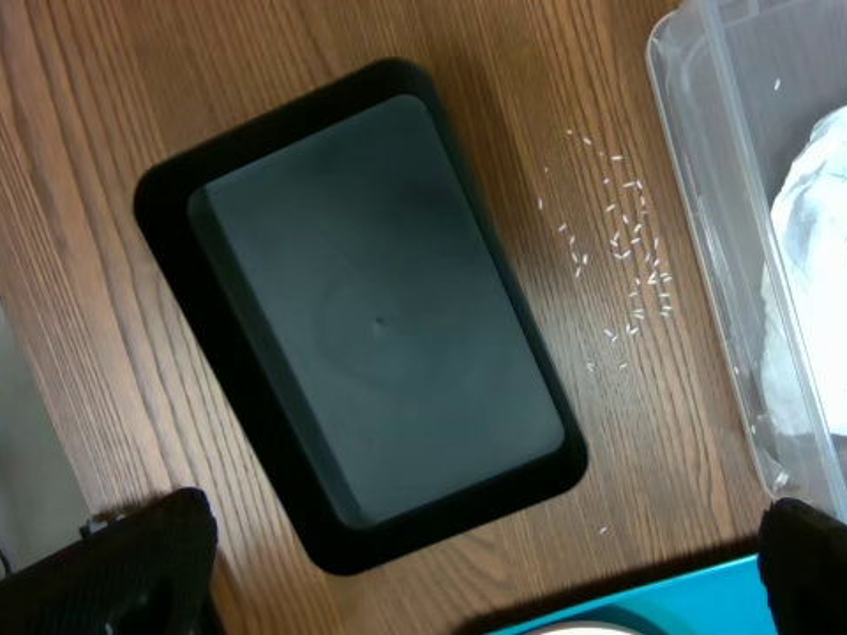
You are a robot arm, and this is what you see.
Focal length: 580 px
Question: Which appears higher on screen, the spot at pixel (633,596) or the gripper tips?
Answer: the gripper tips

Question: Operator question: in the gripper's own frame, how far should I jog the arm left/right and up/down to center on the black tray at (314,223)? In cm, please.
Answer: 11.2cm to the left, 3.3cm down

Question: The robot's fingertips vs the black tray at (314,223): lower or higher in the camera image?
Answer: lower

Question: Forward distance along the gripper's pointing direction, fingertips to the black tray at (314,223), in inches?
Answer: about 11.1in

